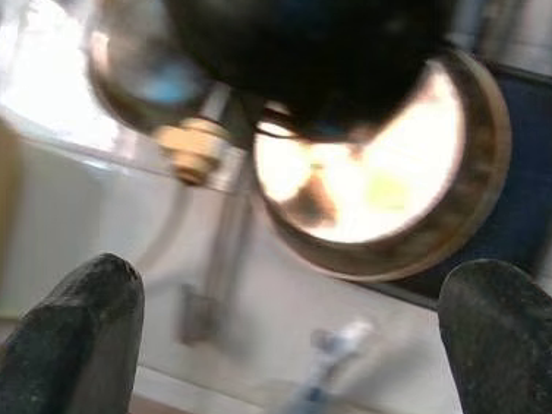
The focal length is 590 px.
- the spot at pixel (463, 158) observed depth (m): 0.577
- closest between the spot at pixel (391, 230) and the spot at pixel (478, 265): spot at pixel (478, 265)
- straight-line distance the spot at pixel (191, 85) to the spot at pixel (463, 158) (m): 0.279
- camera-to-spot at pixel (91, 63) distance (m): 0.620
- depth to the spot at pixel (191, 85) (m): 0.612
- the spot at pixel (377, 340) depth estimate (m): 0.670
